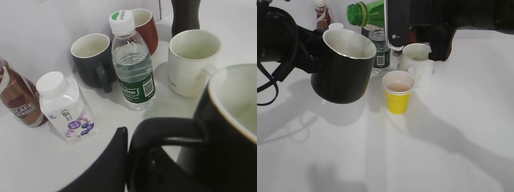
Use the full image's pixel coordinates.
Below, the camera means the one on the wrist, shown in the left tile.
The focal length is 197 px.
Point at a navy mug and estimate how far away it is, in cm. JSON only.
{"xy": [91, 58], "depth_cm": 35.3}
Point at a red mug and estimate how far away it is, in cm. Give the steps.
Location: (144, 28)
Edges: (140, 8), (153, 53)
Span in the image = sqrt((153 - 140)**2 + (53 - 8)**2) = 47 px
Real span ~ 10.5 cm
Distance from the camera = focal length * real span / span in the image = 197 * 10.5 / 47 = 44.0 cm
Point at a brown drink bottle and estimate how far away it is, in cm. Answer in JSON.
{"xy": [18, 100], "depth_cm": 32.3}
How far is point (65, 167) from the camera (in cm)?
31.2
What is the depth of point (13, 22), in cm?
34.0
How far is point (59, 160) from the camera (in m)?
0.322
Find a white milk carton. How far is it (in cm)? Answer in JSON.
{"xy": [66, 105], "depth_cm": 27.6}
